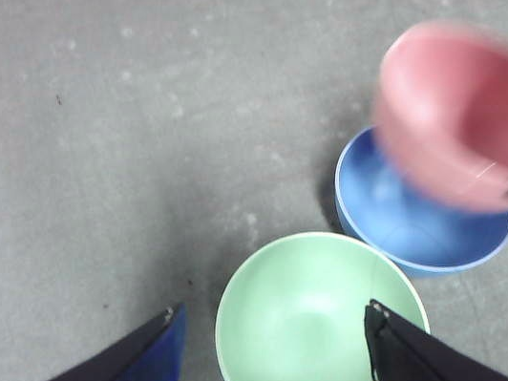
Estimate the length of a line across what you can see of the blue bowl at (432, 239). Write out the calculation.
True span ≈ 13.7 cm
Opposite edges: (336, 171), (489, 258)
Span in the image = √((489 - 336)² + (258 - 171)²) = 176 px
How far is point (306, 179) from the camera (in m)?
0.454
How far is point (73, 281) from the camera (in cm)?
39.2
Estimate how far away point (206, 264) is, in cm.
40.5
